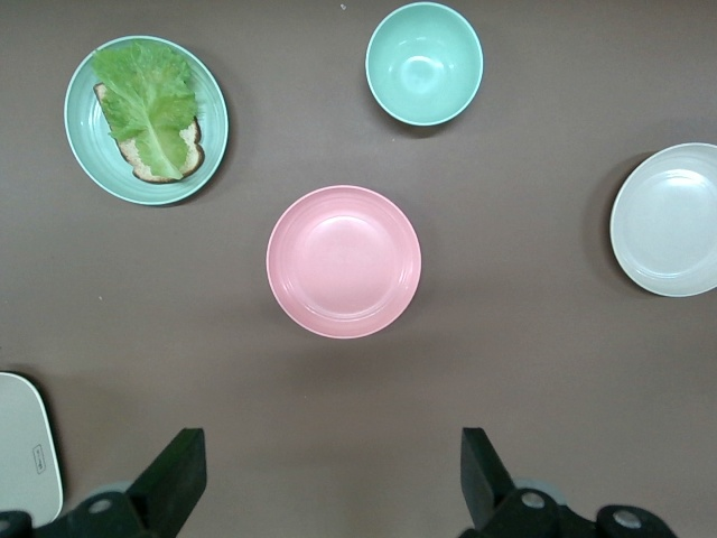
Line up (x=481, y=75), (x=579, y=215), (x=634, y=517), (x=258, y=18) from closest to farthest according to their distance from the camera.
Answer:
(x=634, y=517) < (x=481, y=75) < (x=258, y=18) < (x=579, y=215)

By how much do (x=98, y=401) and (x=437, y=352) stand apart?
48.2 cm

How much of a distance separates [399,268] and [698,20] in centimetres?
48.2

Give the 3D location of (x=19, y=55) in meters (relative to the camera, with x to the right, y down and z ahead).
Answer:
(-0.428, -0.273, 0.540)

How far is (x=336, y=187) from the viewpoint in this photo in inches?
21.39

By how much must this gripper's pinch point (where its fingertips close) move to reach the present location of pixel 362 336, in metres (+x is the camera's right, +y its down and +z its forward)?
(0.011, 0.024, 0.431)

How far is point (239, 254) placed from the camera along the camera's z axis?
1.898ft

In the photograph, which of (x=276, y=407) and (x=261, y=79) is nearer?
(x=261, y=79)

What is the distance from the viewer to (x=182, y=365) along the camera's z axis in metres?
0.60

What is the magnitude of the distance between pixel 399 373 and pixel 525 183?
30.7cm

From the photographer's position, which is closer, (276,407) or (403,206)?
(403,206)

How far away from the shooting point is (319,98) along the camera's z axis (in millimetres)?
550

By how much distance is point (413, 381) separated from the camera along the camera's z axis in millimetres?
605

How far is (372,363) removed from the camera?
60.1 centimetres

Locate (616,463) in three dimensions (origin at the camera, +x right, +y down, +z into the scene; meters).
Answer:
(0.370, 0.275, 0.624)

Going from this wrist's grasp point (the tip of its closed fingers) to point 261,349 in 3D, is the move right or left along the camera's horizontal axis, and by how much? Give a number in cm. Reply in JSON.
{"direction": "left", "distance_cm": 12.8}

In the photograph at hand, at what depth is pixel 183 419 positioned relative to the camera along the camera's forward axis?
0.61m

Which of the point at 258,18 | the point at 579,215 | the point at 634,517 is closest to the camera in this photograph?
the point at 634,517

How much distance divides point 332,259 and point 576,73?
0.39 m

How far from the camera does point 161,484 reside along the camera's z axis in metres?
0.12

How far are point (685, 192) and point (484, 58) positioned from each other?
31.6 cm

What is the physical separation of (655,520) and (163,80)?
0.59 metres

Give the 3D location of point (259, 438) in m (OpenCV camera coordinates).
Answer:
(-0.146, 0.235, 0.616)

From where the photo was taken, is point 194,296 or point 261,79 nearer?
point 261,79

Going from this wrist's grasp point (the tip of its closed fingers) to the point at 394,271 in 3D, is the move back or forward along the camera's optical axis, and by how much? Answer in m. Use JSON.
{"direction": "forward", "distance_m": 0.413}

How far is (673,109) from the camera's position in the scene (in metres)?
0.55

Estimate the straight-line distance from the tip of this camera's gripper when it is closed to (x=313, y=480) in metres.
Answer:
0.52
